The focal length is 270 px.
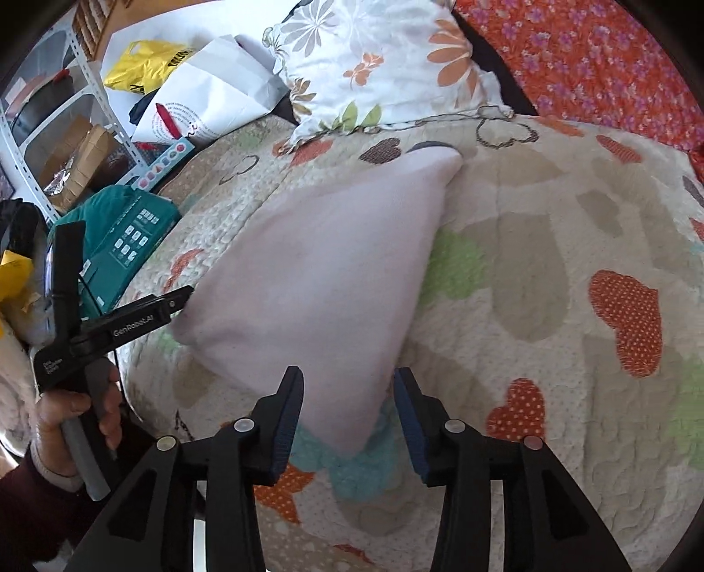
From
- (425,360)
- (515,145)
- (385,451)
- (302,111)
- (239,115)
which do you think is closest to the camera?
(385,451)

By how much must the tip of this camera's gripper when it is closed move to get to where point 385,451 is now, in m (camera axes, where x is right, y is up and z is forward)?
(0.021, -0.050, 0.011)

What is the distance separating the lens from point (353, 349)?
0.491 feet

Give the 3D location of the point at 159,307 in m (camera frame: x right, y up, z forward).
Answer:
(-0.142, -0.003, 0.169)

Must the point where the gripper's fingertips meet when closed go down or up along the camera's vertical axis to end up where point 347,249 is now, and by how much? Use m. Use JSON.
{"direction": "up", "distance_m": 0.073}

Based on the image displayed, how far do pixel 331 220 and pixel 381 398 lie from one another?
141 millimetres

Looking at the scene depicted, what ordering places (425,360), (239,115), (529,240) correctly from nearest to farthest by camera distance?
(425,360) → (529,240) → (239,115)

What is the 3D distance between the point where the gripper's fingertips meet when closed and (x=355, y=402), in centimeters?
1.9

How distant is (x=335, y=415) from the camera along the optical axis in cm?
13.8

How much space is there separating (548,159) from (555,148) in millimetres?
43

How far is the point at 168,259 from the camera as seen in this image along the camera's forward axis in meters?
0.405

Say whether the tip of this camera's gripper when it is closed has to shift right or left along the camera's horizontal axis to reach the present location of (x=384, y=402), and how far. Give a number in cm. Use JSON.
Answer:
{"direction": "right", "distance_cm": 2.2}

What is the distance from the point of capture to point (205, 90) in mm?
491

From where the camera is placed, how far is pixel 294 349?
0.550ft

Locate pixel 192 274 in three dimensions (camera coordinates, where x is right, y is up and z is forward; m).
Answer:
(-0.218, 0.040, 0.336)

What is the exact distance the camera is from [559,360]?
0.131 meters

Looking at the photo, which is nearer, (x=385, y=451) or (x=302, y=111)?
(x=385, y=451)

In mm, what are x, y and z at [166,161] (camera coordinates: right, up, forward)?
(-505, 395, 552)

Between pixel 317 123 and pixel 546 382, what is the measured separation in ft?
1.794

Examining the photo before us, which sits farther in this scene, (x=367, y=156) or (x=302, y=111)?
(x=302, y=111)

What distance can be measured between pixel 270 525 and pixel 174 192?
70.9 cm

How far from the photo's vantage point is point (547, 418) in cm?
11.5

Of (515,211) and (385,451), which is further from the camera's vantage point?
(515,211)

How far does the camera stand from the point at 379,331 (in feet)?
0.488

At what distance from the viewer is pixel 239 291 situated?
21.0 centimetres

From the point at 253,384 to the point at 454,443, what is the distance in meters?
0.145

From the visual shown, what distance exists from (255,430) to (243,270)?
17.5 cm
